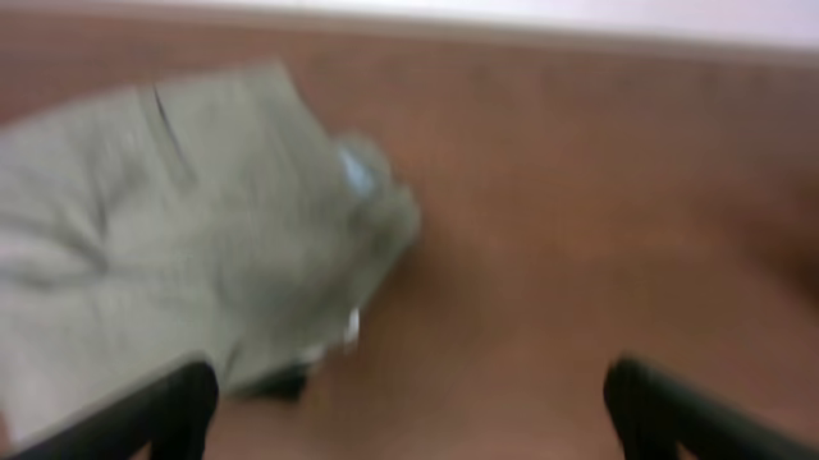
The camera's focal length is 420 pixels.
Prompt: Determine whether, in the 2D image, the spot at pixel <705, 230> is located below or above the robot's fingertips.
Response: above

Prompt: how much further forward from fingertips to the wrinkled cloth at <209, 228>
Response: 0.155 m

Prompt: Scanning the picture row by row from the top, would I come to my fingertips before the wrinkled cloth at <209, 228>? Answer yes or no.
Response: no

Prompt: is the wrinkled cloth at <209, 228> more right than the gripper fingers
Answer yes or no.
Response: no

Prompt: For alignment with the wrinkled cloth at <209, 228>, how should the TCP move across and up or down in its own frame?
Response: left: 0.123 m / down: 0.037 m

